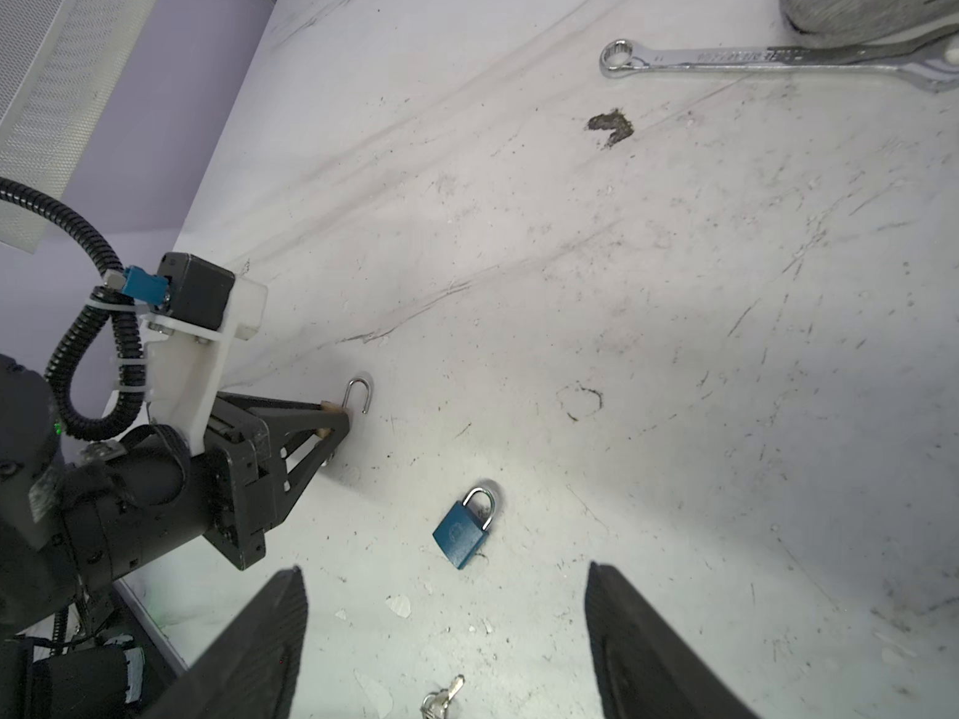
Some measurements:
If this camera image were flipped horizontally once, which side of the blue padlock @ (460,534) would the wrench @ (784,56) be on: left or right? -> left
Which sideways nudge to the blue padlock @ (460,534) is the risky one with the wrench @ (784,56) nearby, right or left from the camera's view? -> right
